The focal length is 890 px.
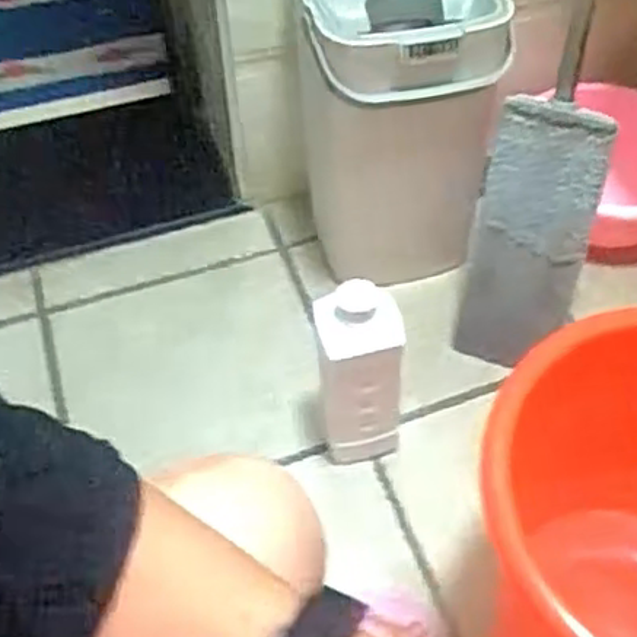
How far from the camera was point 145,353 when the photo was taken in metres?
1.193

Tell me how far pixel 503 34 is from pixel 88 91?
0.773 meters

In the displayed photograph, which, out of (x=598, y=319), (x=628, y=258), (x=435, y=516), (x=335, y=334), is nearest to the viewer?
(x=598, y=319)

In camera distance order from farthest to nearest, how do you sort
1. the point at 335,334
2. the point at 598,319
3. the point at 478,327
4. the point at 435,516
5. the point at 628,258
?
the point at 628,258 → the point at 478,327 → the point at 435,516 → the point at 335,334 → the point at 598,319

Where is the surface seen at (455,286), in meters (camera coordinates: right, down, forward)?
(0.172, -0.041, 1.107)

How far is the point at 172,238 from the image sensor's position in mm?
1200

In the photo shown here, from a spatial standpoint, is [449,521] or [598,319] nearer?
[598,319]

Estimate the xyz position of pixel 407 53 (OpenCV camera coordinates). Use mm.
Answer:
(88, -264, 858)

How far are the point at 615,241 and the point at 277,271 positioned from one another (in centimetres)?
45.5

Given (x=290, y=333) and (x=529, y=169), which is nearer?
(x=529, y=169)

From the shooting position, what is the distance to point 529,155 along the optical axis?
0.914 metres

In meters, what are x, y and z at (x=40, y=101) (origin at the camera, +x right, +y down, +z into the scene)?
(-0.429, -0.341, 1.415)

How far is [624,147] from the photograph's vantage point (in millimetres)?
1245

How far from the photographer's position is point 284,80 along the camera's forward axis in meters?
1.092

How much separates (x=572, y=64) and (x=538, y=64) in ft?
1.054

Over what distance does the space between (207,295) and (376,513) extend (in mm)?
367

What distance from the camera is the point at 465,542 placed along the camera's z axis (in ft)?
2.945

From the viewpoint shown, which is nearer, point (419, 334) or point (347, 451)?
point (347, 451)

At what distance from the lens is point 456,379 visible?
109.7 cm

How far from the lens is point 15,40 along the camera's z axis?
5.449 feet

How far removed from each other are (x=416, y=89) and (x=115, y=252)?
48.9cm

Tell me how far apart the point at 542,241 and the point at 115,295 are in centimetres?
53.8

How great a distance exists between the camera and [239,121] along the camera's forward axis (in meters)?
1.205
